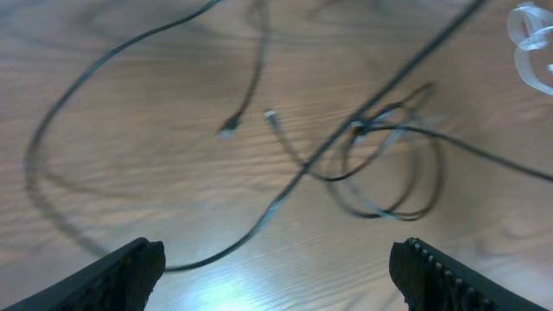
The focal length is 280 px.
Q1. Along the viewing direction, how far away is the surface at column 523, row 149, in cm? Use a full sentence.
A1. Along the camera's viewing axis, the surface at column 523, row 149 is 56.9 cm out.

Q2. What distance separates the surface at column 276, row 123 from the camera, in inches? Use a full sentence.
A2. From the lens, the surface at column 276, row 123 is about 15.6 in away.

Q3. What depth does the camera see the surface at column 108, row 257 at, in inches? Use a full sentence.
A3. Looking through the camera, the surface at column 108, row 257 is about 3.0 in away.

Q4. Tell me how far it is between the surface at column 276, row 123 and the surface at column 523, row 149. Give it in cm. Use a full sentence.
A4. Measured point to point, the surface at column 276, row 123 and the surface at column 523, row 149 are 53.4 cm apart.

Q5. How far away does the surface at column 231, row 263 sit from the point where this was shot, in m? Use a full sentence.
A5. Along the camera's viewing axis, the surface at column 231, row 263 is 0.350 m out.

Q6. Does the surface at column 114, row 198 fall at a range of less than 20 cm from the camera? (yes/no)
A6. no

